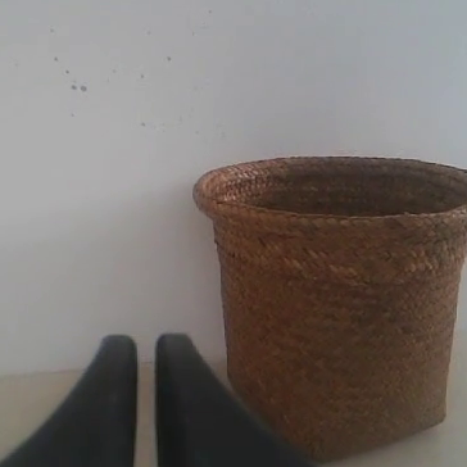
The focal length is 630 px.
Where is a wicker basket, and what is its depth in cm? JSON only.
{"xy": [340, 249], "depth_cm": 47.9}
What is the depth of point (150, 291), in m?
0.709
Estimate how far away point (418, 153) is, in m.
0.706
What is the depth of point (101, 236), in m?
0.680
